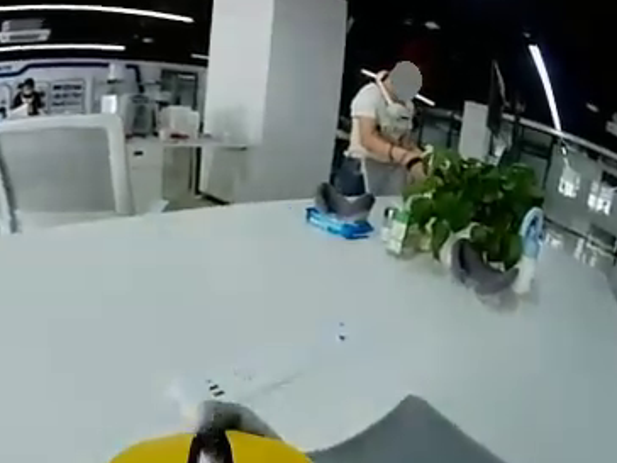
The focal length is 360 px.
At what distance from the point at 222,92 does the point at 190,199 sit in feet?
4.223

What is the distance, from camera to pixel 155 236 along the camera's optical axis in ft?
2.311

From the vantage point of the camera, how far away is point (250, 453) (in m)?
0.082

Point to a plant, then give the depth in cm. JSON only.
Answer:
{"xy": [475, 202], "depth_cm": 75.5}

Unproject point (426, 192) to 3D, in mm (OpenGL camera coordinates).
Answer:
(293, 99, -850)

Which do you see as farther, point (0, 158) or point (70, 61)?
point (70, 61)

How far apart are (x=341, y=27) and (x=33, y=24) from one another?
5089 millimetres

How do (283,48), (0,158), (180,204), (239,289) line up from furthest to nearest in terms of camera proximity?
(180,204), (283,48), (0,158), (239,289)

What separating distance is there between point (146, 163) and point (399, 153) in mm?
1876

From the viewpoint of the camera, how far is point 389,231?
2.916 feet

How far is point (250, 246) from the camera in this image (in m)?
0.741

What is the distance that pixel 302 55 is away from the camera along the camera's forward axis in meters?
3.395

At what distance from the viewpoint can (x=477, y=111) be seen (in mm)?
6090

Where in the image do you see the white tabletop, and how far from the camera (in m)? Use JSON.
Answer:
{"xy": [34, 348], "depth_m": 0.308}

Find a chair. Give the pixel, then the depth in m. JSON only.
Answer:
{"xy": [56, 170], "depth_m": 0.812}

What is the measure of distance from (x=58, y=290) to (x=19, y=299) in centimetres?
6.4

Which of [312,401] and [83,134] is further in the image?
[83,134]

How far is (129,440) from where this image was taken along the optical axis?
0.243m

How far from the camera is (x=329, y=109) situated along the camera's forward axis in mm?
3823

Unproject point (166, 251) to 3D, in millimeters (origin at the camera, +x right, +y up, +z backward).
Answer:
(-267, -36, -642)
